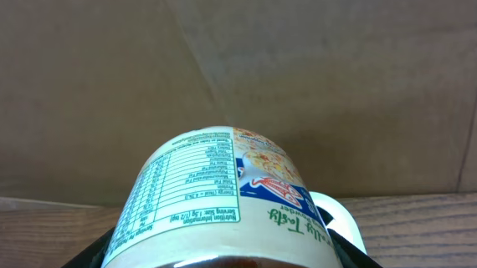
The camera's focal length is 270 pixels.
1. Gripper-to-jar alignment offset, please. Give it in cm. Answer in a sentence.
That's 0cm to the left and 3cm up.
